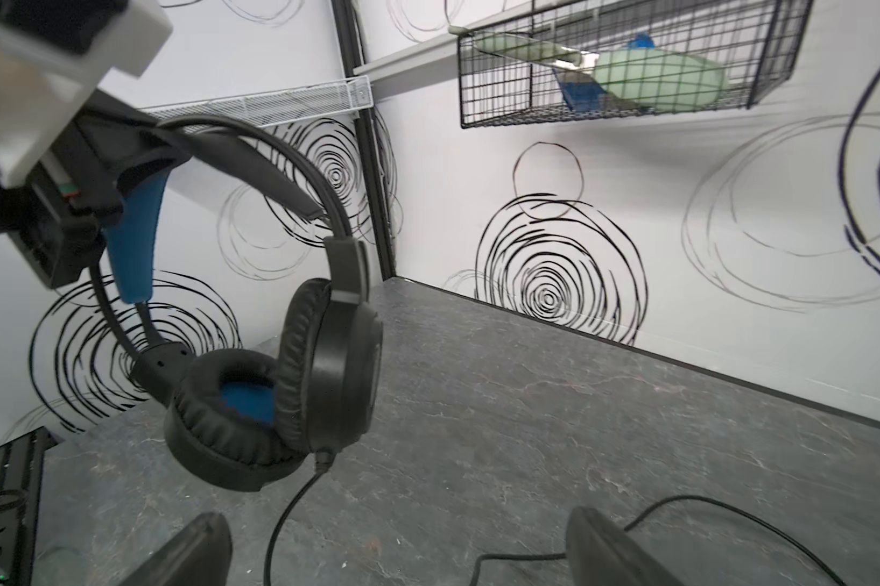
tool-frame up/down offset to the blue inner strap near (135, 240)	up 1 inch
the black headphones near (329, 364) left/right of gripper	left
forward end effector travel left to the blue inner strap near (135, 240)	7 inches
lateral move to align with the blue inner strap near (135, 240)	left 7 inches
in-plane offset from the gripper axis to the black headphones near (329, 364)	left 1 inch and down 1 inch
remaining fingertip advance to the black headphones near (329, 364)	4 inches
